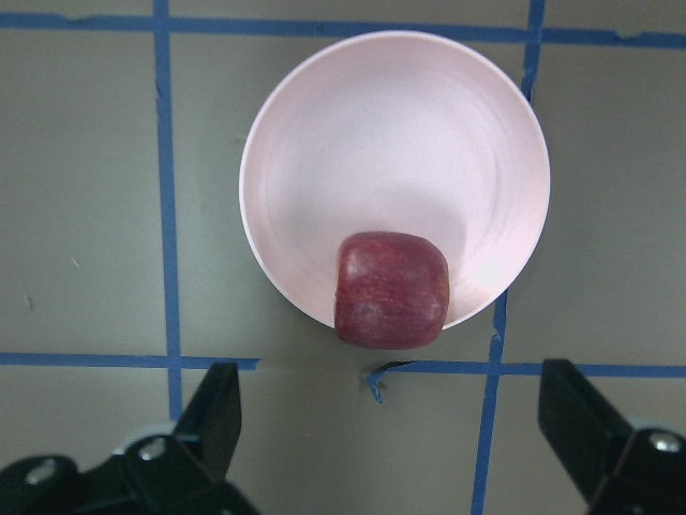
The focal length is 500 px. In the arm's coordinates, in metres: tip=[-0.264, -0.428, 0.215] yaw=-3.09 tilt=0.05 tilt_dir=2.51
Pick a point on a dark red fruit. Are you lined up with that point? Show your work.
Dark red fruit: at (393, 283)
Where the gripper would land: (369, 272)
Offset right in the picture: about 0.014 m
Offset up in the picture: about -0.007 m
Picture right, in the arm's axes = (cos(yaw), sin(yaw)) = (cos(-3.09), sin(-3.09)) = (-0.999, -0.052)
Picture up, in the arm's axes = (-sin(yaw), cos(yaw)) = (0.052, -0.999)
Move = offset right * picture right + offset up * picture up = 0.014 * (-0.999, -0.052) + (-0.007) * (0.052, -0.999) = (-0.014, 0.006) m
New position = tip + move = (-0.264, -0.428) + (-0.014, 0.006) = (-0.278, -0.422) m
Distance to move = sqrt((-0.014)^2 + 0.006^2) = 0.015 m
Lined up (within 0.02 m)? 0.015 < 0.02, so yes
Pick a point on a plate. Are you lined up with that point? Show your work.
Plate: at (397, 131)
Where the gripper would land: (369, 272)
Offset right in the picture: about 0.022 m
Offset up in the picture: about 0.077 m
Picture right, in the arm's axes = (cos(yaw), sin(yaw)) = (cos(-3.09), sin(-3.09)) = (-0.999, -0.052)
Picture up, in the arm's axes = (-sin(yaw), cos(yaw)) = (0.052, -0.999)
Move = offset right * picture right + offset up * picture up = 0.022 * (-0.999, -0.052) + 0.077 * (0.052, -0.999) = (-0.018, -0.078) m
New position = tip + move = (-0.264, -0.428) + (-0.018, -0.078) = (-0.282, -0.506) m
Distance to move = sqrt((-0.018)^2 + (-0.078)^2) = 0.080 m
Lined up (within 0.02 m)? 0.080 >= 0.02, so no
